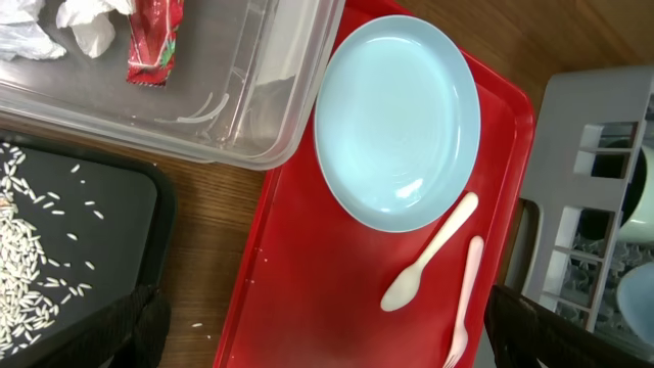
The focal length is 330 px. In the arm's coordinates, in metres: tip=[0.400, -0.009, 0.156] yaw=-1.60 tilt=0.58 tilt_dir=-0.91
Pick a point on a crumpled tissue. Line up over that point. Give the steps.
Crumpled tissue: pixel (87, 20)
Where the gripper would land: (222, 210)
Gap right in the picture ≈ -0.073 m
Gap up in the picture ≈ 0.112 m
Picture right, in the arm's axes = (cos(yaw), sin(yaw)) = (cos(-1.60), sin(-1.60)) = (-0.029, -1.000)
Picture up, in the arm's axes = (-sin(yaw), cos(yaw)) = (1.000, -0.029)
Move = gap right × picture right + gap up × picture up = -0.073 × (-0.029, -1.000) + 0.112 × (1.000, -0.029) = (0.114, 0.070) m
Target = tip + move = (0.400, -0.009) + (0.114, 0.070) = (0.514, 0.061) m
Length of the move = √(0.114² + 0.070²) = 0.134 m
Already lined up (within 0.02 m)? 0.134 ≥ 0.02, so no
